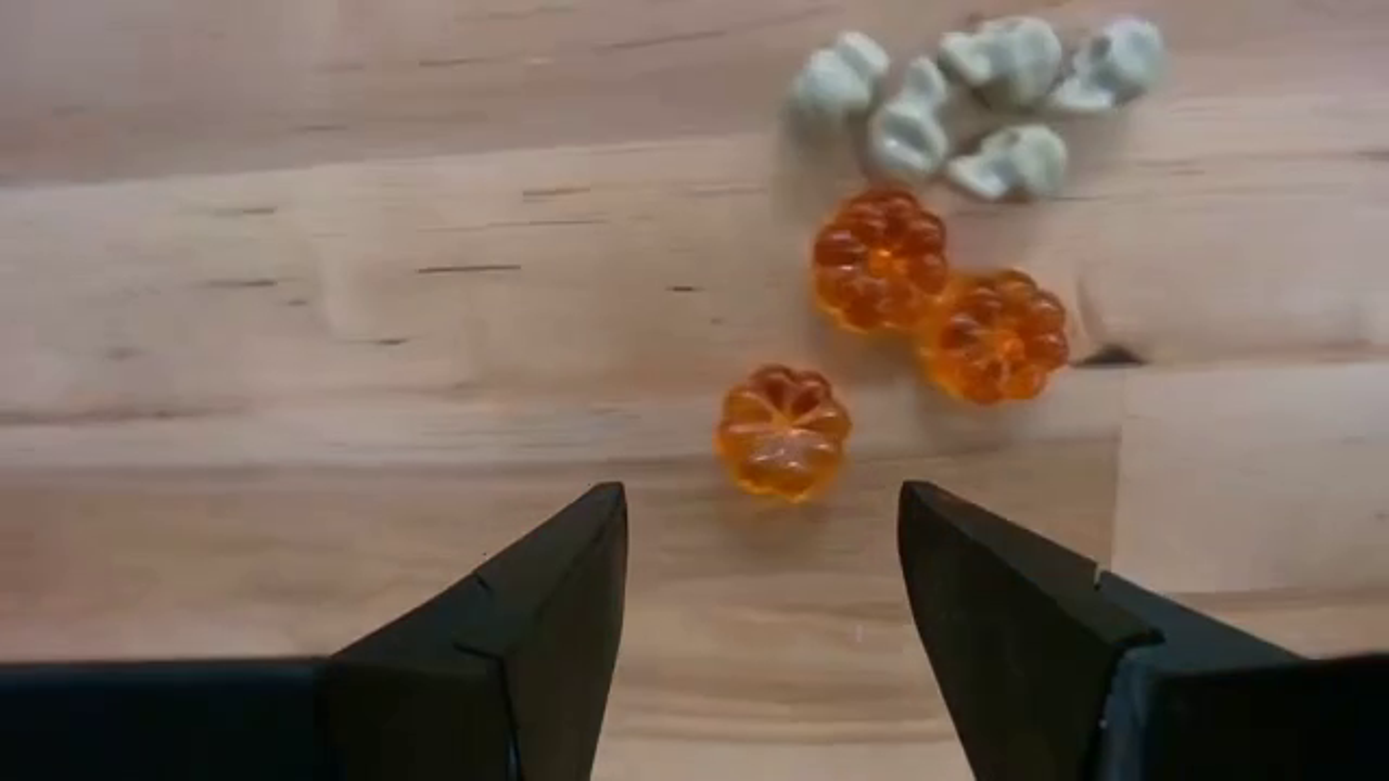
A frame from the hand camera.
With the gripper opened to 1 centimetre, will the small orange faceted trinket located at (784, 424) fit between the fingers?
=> no
